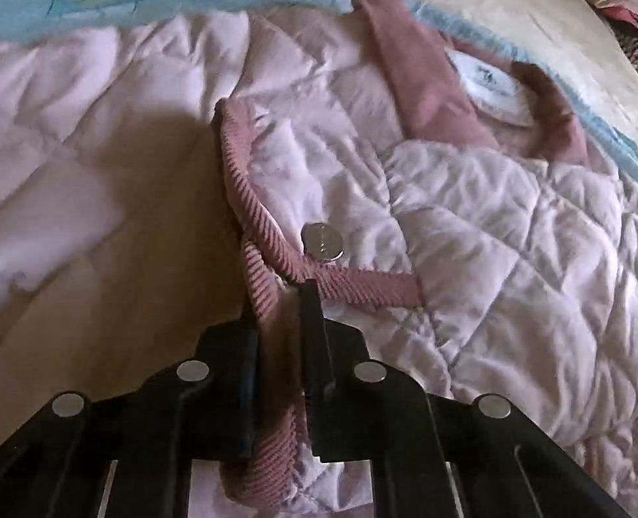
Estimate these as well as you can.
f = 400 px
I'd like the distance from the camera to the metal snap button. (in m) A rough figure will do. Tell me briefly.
Roughly 0.14 m from the viewpoint.
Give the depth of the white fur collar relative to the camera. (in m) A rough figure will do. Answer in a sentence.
I can't spot any white fur collar.
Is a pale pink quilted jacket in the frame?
yes
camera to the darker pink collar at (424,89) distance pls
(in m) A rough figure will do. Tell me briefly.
About 0.22 m.
